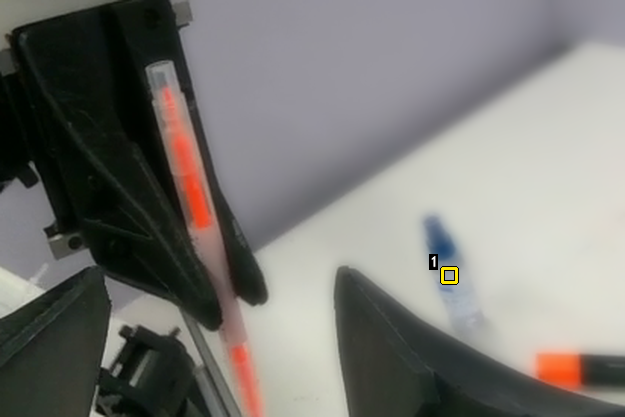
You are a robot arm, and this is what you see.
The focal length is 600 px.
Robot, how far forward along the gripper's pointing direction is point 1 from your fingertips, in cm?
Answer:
21.2 centimeters.
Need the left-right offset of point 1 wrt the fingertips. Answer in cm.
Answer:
Right by 18.8 centimeters.
